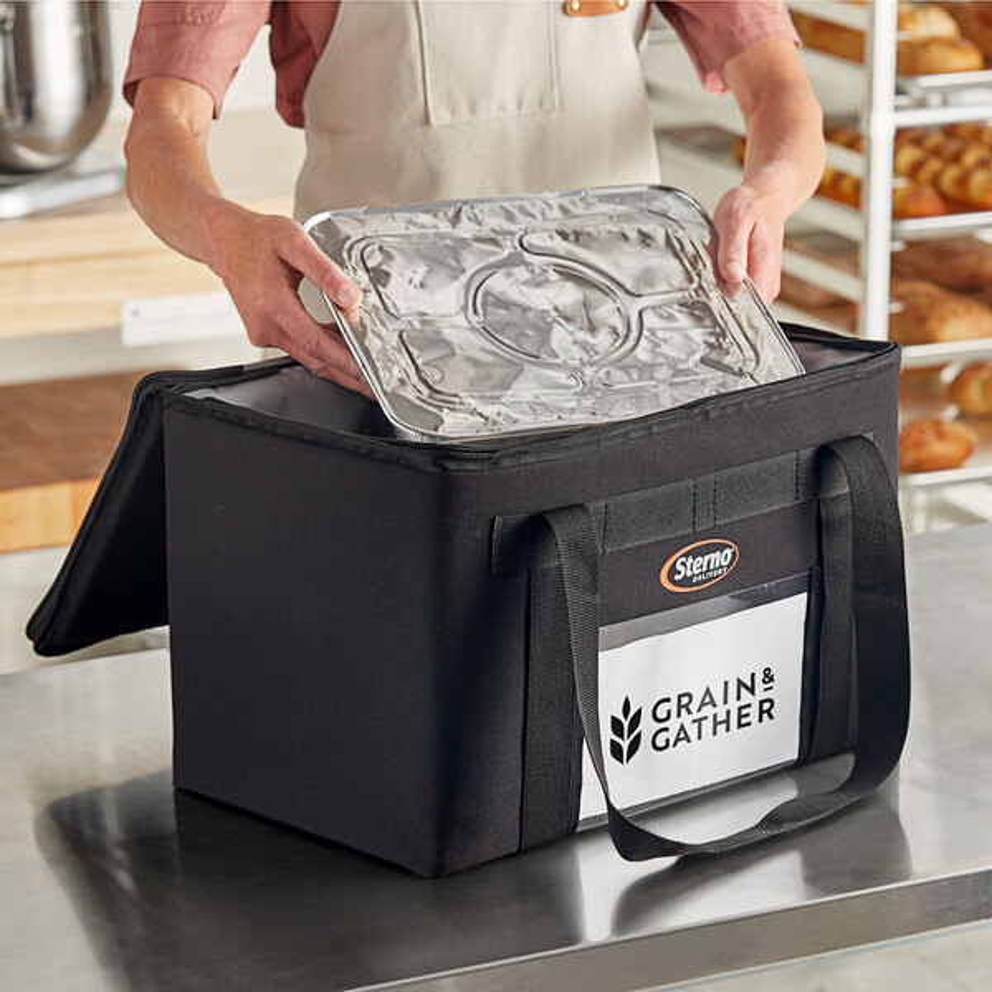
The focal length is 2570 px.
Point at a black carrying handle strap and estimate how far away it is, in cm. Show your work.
Pixel: (872, 652)
Edge pixels: (587, 741), (905, 589)
Apparent size = √((905 - 587)² + (741 - 589)²) = 352 px
Physical size ≈ 26.2 cm
Depth = focal length × physical size / apparent size = 2570 × 26.2 / 352 = 191.3 cm
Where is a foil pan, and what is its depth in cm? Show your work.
Pixel: (543, 311)
Edge pixels: (329, 301), (781, 331)
Apparent size = √((781 - 329)² + (331 - 301)²) = 453 px
Physical size ≈ 33.9 cm
Depth = focal length × physical size / apparent size = 2570 × 33.9 / 453 = 192.3 cm
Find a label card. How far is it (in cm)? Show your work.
Pixel: (700, 705)
Edge pixels: (582, 786), (804, 632)
Apparent size = √((804 - 582)² + (786 - 632)²) = 270 px
Physical size ≈ 19.8 cm
Depth = focal length × physical size / apparent size = 2570 × 19.8 / 270 = 188.5 cm
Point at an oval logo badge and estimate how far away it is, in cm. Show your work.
Pixel: (700, 566)
Edge pixels: (662, 581), (738, 549)
Apparent size = √((738 - 662)² + (581 - 549)²) = 82 px
Physical size ≈ 5.9 cm
Depth = focal length × physical size / apparent size = 2570 × 5.9 / 82 = 184.9 cm
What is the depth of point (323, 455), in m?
1.77
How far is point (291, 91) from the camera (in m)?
2.84
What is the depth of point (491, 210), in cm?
201.0
